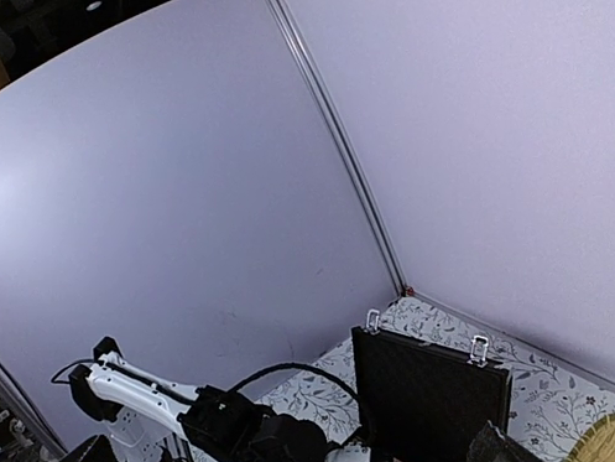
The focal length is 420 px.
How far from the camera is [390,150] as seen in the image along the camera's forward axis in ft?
2.97

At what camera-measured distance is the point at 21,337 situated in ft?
2.62

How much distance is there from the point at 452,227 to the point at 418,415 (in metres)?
0.40

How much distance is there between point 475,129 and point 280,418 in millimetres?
533

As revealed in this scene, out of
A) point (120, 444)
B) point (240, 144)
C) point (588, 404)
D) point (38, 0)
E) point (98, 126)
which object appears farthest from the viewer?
point (38, 0)

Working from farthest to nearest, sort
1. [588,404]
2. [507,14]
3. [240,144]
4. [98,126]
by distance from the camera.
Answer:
1. [240,144]
2. [98,126]
3. [588,404]
4. [507,14]

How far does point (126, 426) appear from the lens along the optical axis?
2.091ft

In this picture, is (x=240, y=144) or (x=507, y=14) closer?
(x=507, y=14)

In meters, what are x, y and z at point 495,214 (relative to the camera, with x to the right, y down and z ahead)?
(0.340, -0.031, 0.713)

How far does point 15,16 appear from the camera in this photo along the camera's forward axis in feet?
8.65

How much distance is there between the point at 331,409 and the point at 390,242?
0.47 m

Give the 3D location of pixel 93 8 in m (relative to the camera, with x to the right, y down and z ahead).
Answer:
(-1.818, -1.945, 2.970)

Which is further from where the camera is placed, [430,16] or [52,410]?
[52,410]

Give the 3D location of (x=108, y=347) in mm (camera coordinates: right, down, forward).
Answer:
(-297, 173, 564)

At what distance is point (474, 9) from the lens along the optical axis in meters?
0.52

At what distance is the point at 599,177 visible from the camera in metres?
0.48

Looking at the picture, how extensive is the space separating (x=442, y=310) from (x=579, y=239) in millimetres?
494

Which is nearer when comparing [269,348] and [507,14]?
[507,14]

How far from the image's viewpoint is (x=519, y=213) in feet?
2.16

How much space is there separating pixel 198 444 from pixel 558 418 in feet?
1.92

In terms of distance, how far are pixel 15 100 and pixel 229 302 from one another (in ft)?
2.27

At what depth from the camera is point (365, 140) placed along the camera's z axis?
3.205ft

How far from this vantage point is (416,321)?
1017 millimetres
